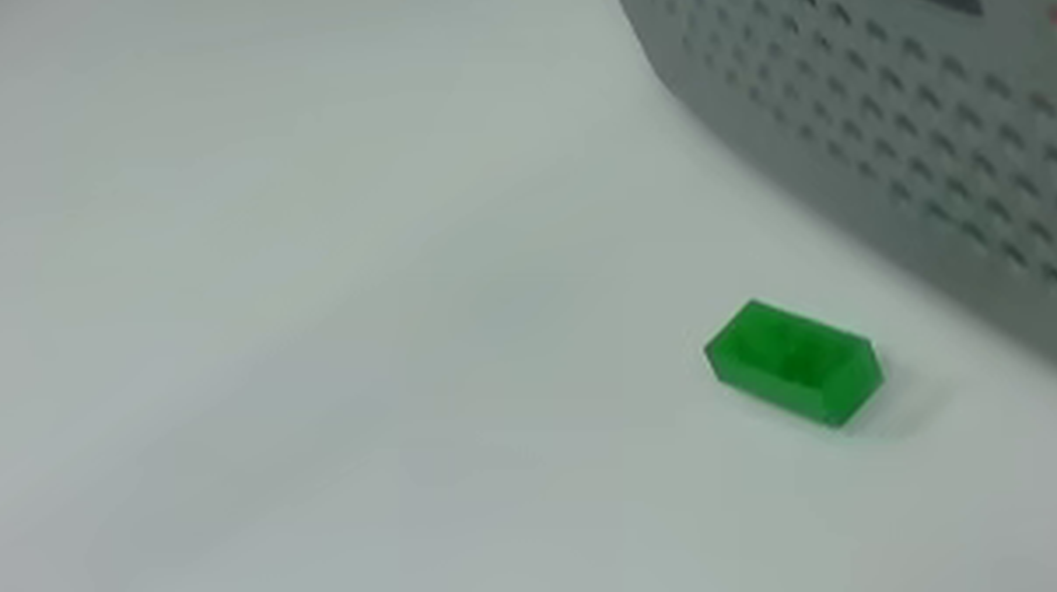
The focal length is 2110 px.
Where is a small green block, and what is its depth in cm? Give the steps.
Location: (792, 362)
Edge pixels: (715, 337), (874, 391)
Apparent size = sqrt((874 - 715)^2 + (391 - 337)^2) = 168 px
Actual size: about 3.4 cm
Distance = focal length * actual size / apparent size = 2110 * 3.4 / 168 = 42.7 cm
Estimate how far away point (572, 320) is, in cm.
45.5
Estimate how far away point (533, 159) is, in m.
0.51
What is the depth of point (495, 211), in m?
0.50
